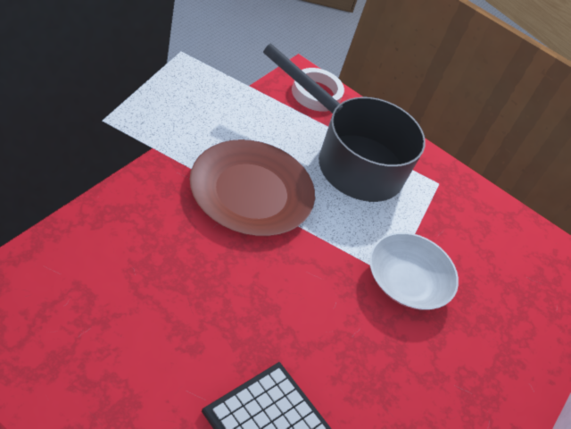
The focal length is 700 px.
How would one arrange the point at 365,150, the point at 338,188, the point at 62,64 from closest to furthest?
the point at 338,188, the point at 365,150, the point at 62,64

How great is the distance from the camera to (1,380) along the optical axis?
0.886m

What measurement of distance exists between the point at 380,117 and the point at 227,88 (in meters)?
0.296

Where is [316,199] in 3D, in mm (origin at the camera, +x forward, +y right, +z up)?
(1208, 53, 25)

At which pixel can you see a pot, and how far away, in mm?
[365, 137], 1335 mm

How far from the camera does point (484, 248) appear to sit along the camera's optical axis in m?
1.225

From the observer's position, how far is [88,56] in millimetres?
1490

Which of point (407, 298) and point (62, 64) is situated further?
point (62, 64)

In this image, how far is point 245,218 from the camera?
113.8cm

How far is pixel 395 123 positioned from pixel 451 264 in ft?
0.973

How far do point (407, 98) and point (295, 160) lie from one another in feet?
1.903

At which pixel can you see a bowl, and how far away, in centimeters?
[413, 271], 115.0 centimeters

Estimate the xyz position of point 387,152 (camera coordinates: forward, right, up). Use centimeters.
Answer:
(132.2, 19.3, 11.7)

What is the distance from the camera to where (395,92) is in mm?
1717

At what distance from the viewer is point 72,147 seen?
5.394ft

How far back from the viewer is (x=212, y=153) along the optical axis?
1201 mm

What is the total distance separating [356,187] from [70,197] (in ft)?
2.854

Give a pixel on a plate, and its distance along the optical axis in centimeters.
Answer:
(252,187), 118.8 centimeters

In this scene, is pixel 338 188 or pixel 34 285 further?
pixel 338 188

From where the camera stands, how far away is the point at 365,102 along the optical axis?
127.1 cm
